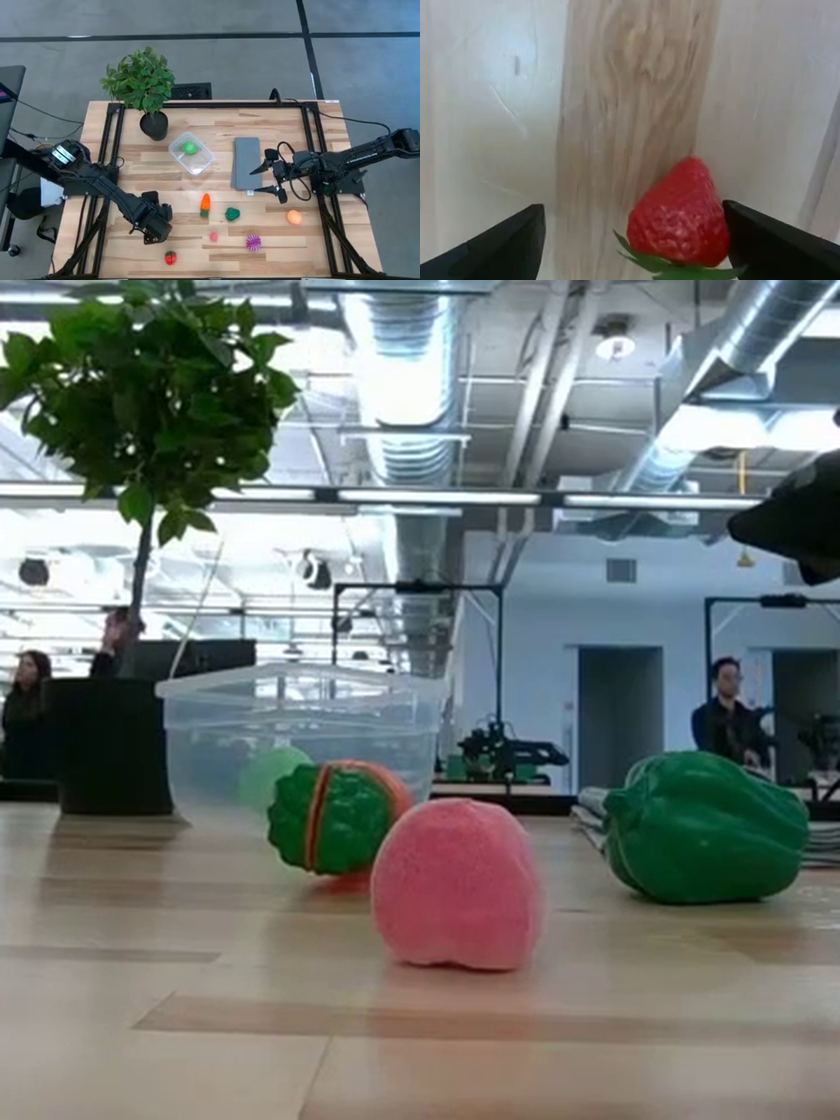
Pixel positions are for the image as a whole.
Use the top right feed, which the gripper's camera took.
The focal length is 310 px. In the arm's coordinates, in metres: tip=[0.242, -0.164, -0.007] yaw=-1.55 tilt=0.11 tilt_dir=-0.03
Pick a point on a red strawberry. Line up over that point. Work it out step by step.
Red strawberry: at (677, 216)
Where the gripper would land: (631, 216)
Gap right in the image ≈ 0.011 m
Gap up in the image ≈ 0.009 m
Image right, in the arm's axes = (cos(yaw), sin(yaw)) = (cos(-1.55), sin(-1.55)) = (0.021, -1.000)
Image up, in the arm's axes = (-sin(yaw), cos(yaw)) = (1.000, 0.021)
Move = gap right × image right + gap up × image up = 0.011 × (0.021, -1.000) + 0.009 × (1.000, 0.021) = (0.009, -0.011) m
New position = tip + move = (0.242, -0.164) + (0.009, -0.011) = (0.251, -0.175) m
Distance to move = √(0.009² + (-0.011)²) = 0.014 m
Lined up before moving (within 0.02 m)? 0.014 < 0.02, so yes
